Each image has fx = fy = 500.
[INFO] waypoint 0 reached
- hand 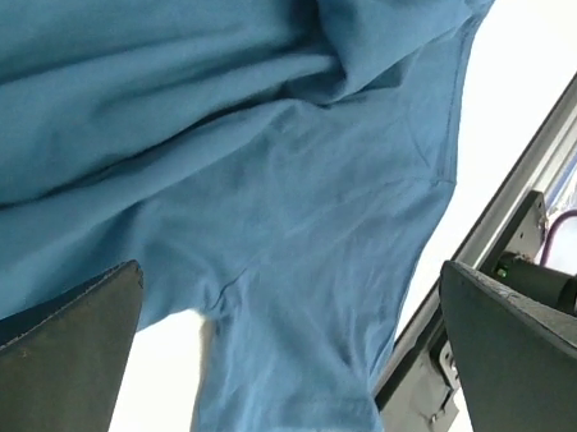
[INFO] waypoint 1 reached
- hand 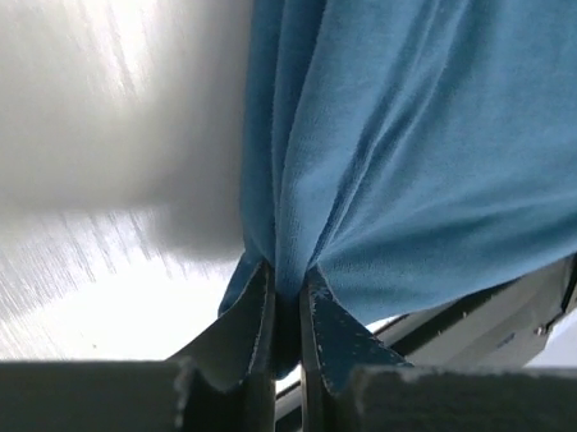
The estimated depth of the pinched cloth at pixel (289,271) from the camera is 128 millimeters.
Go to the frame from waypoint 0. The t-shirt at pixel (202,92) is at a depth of 206 millimeters.
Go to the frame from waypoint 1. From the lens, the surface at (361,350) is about 81 millimeters away.
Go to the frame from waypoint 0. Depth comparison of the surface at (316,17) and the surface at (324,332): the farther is the surface at (324,332).
